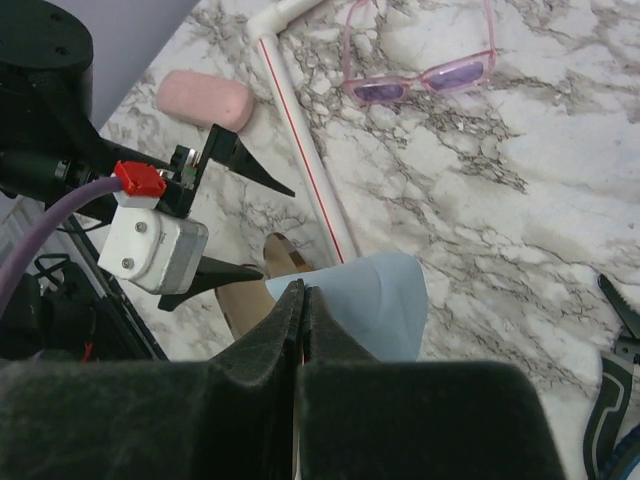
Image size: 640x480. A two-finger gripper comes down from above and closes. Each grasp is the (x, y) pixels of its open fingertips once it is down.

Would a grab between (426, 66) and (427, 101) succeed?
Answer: Yes

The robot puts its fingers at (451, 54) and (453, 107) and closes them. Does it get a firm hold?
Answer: Yes

